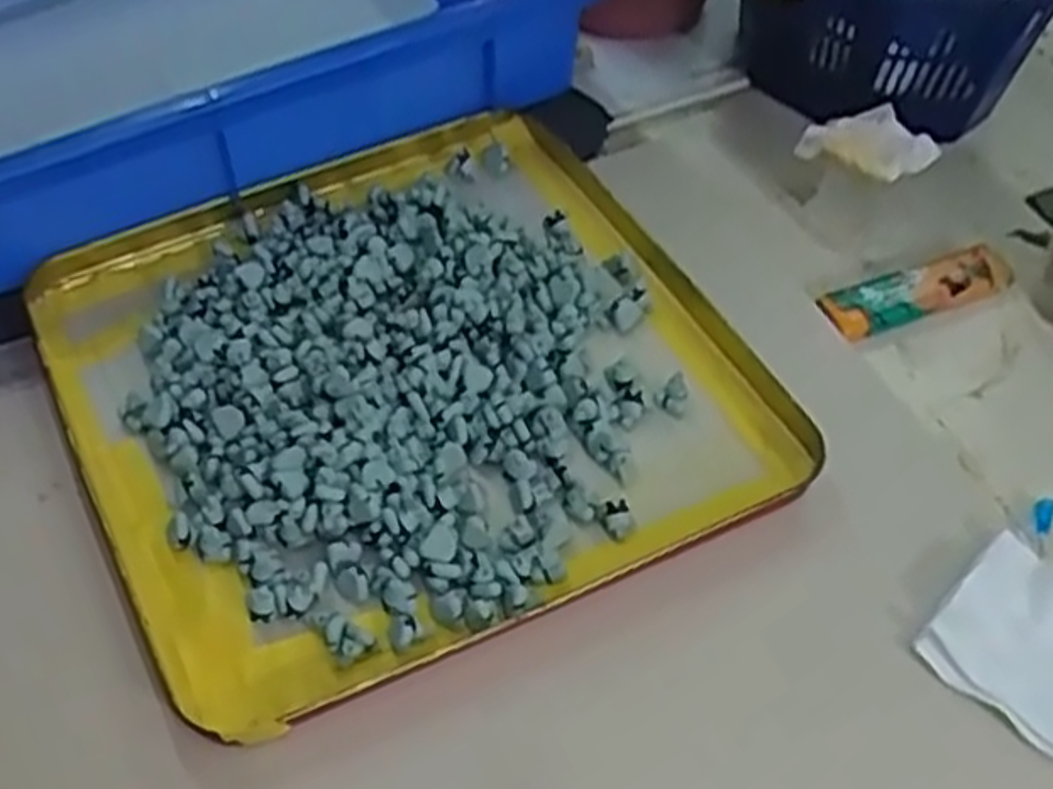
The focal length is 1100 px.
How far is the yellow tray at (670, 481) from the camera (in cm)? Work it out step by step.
Opposite edges: (162, 687), (798, 401)
Actual size ≈ 26.7 cm
Size in the image = √((798 - 162)² + (687 - 401)²) = 697 px
Depth = focal length × actual size / size in the image = 1100 × 26.7 / 697 = 42.1 cm
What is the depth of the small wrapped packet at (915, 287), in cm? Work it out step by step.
Opposite edges: (830, 321), (1006, 263)
Actual size ≈ 7.5 cm
Size in the image = √((1006 - 830)² + (321 - 263)²) = 185 px
Depth = focal length × actual size / size in the image = 1100 × 7.5 / 185 = 44.6 cm
